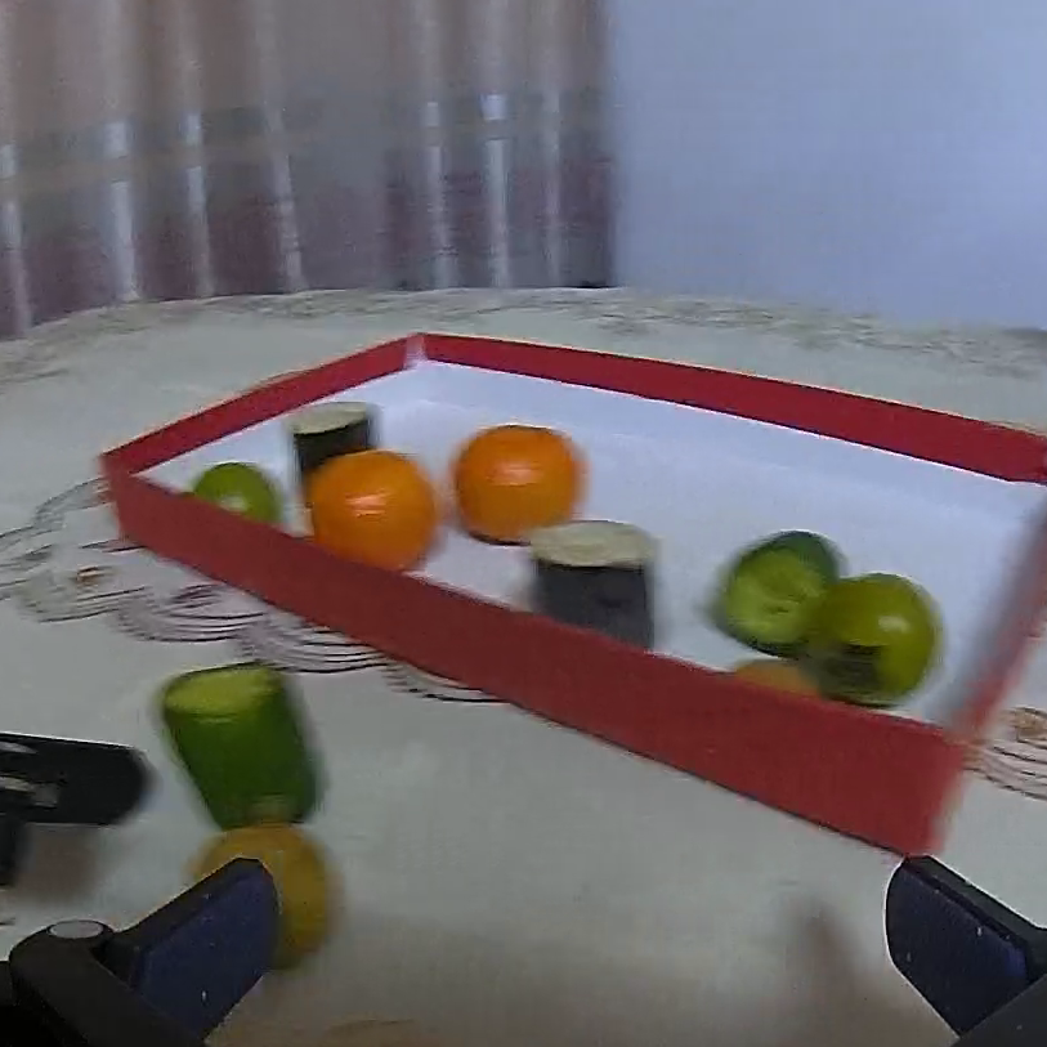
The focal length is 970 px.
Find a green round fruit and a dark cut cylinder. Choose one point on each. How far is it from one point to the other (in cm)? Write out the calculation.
Green round fruit: pixel (875, 638), depth ≈ 22.5 cm
Dark cut cylinder: pixel (589, 563), depth ≈ 24.5 cm
Gap across the image ≈ 7.1 cm
Depth gap = 24.5 - 22.5 = 2.0 cm
Total distance = sqrt(gap across the image^2 + depth gap^2) = sqrt(7.1^2 + 2.0^2) = 7.4 cm
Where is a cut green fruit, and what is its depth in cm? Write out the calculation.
Position in the image: (774, 586)
Edges: (745, 644), (803, 532)
Size in the image = sqrt((803 - 745)^2 + (644 - 532)^2) = 126 px
Physical size ≈ 3.5 cm
Distance from the camera = focal length * physical size / size in the image = 970 * 3.5 / 126 = 26.9 cm
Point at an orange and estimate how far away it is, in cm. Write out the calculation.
Position in the image: (517, 475)
Edges: (453, 483), (581, 483)
Size in the image = 581 - 453 = 128 px
Physical size ≈ 4.2 cm
Distance from the camera = focal length * physical size / size in the image = 970 * 4.2 / 128 = 31.8 cm
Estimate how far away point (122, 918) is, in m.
0.183
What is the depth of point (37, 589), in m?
0.314
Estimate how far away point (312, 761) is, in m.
0.216
